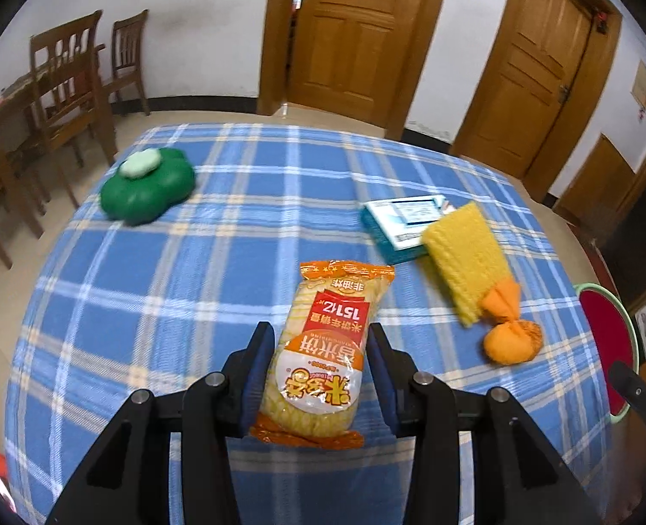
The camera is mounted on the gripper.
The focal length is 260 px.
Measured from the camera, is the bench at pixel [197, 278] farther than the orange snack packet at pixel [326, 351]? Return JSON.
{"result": true}
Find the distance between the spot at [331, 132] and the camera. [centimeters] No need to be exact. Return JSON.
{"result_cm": 31}
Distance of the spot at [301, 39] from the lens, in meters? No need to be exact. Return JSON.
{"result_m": 1.37}
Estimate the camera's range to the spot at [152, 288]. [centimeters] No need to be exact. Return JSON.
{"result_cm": 15}
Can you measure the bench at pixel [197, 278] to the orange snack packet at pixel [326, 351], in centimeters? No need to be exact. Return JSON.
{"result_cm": 10}
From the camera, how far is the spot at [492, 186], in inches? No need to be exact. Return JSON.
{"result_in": 12}
